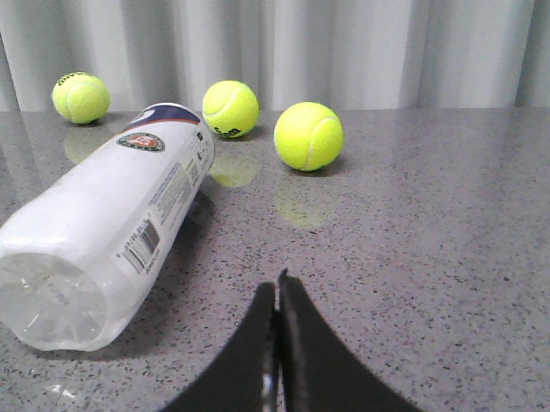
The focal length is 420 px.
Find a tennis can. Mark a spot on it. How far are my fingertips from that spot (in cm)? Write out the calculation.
Where the fingertips would meet: pixel (283, 312), depth: about 11.7 cm
Tennis can: pixel (111, 223), depth: about 20.0 cm
Ahead = object depth - fingertip depth = 20.0 - 11.7 = 8.3 cm
Right of the fingertips: about -7.9 cm
Down from the fingertips: about -1.9 cm
Straight-line distance = sqrt(ahead^2 + right^2 + down^2) = sqrt(8.3^2 + (-7.9)^2 + (-1.9)^2) = 11.6 cm
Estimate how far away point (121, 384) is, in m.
0.195
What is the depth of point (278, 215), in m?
0.337
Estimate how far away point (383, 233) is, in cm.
31.3
